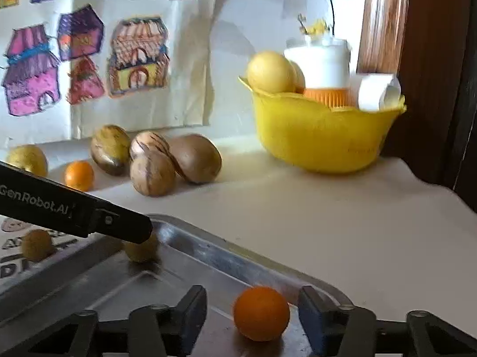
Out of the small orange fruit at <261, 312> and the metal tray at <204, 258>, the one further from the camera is the metal tray.
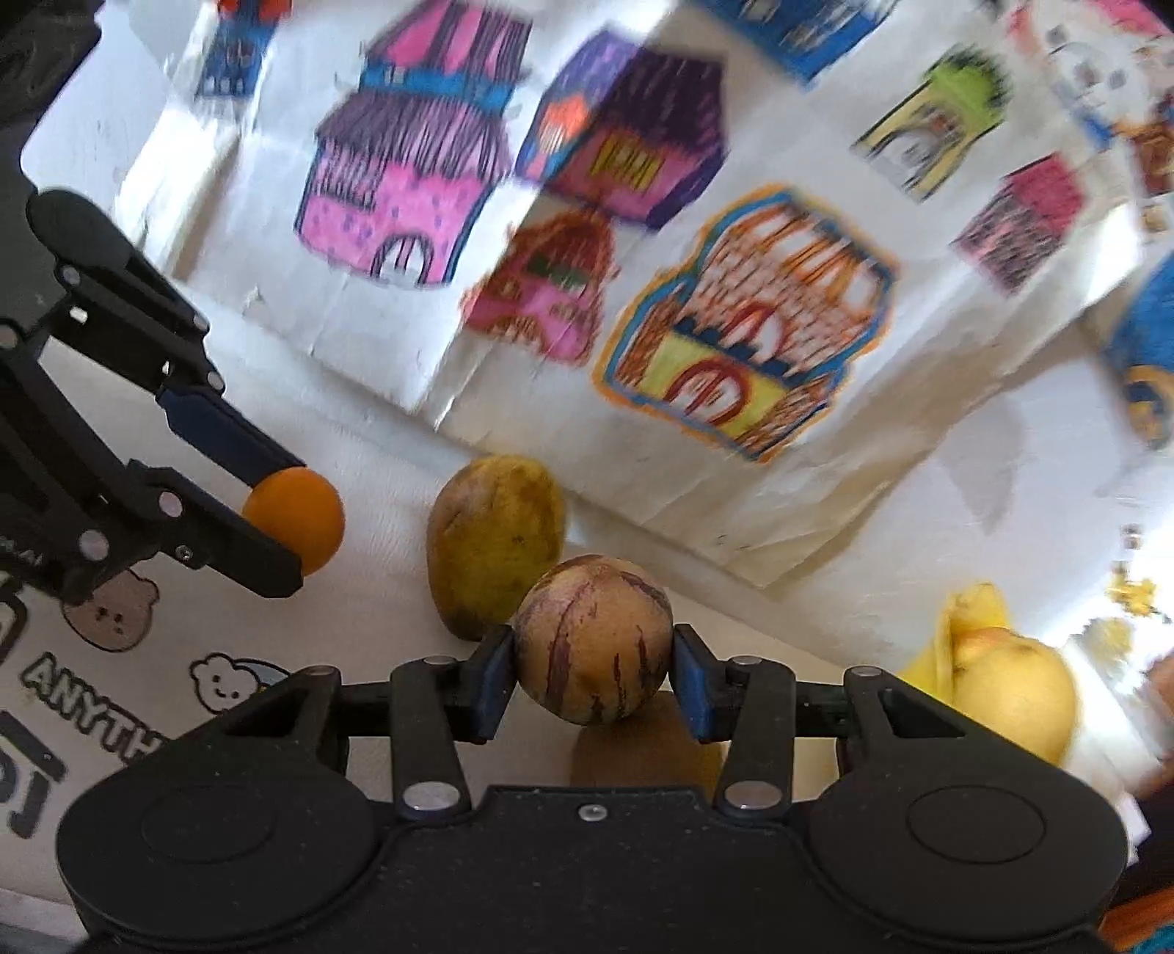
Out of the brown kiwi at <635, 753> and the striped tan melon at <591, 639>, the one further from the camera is the brown kiwi.
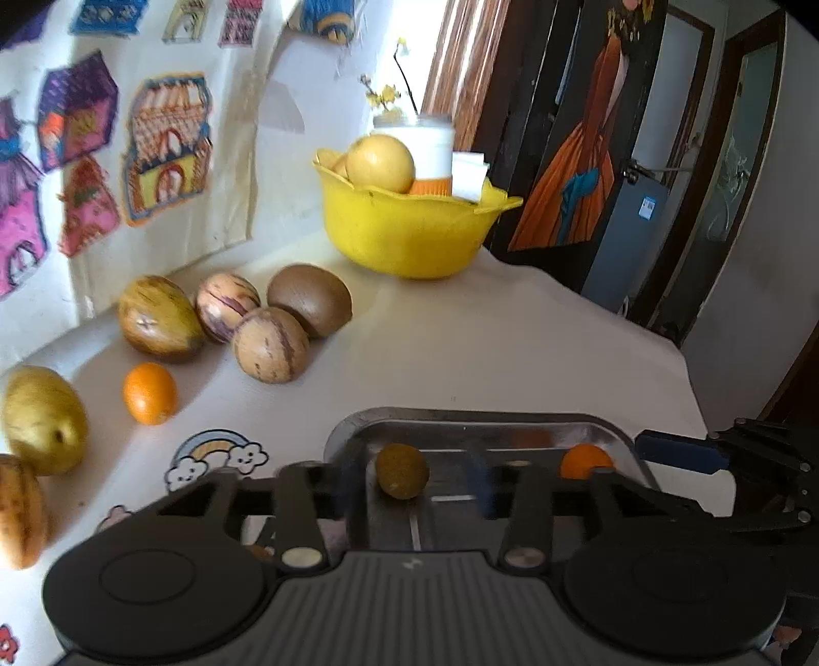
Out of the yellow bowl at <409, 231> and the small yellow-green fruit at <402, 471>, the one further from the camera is the yellow bowl.
